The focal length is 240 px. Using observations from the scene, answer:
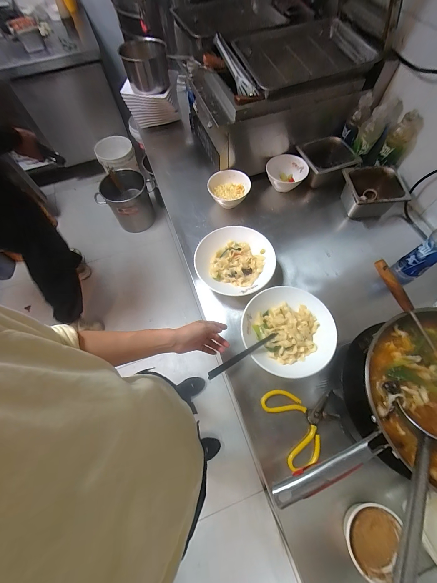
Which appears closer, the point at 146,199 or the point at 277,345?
the point at 277,345

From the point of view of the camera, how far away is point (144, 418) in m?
0.316

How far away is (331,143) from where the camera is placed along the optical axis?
0.894m

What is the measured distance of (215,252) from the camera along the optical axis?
0.727 meters

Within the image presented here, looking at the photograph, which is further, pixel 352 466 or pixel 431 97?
pixel 431 97

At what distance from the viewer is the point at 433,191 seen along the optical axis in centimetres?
78.2

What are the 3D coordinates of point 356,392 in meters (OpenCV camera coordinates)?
(0.332, 0.242, 0.580)

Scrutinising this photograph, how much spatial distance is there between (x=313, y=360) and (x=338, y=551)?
47.4 centimetres

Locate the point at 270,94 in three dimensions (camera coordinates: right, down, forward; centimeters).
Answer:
(15.8, -59.8, 73.2)

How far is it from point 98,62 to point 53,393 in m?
2.262

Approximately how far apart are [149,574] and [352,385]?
52.9 centimetres

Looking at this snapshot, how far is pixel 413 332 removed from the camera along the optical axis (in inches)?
20.27

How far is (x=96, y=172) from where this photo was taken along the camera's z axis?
84.70 inches

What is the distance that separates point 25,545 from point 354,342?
61.6 centimetres

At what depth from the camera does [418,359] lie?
1.584ft

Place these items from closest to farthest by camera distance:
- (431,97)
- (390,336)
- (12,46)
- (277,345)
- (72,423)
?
(72,423), (390,336), (277,345), (431,97), (12,46)

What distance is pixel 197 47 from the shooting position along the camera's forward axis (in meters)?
0.947

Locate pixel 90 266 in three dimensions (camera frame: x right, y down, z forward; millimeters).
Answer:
(-949, -184, 1782)

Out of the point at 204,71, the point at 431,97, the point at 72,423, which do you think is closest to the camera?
the point at 72,423

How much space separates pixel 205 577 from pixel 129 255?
184.0 cm

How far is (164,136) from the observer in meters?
1.121

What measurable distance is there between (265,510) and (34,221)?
1659mm

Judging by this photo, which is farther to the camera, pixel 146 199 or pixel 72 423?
pixel 146 199
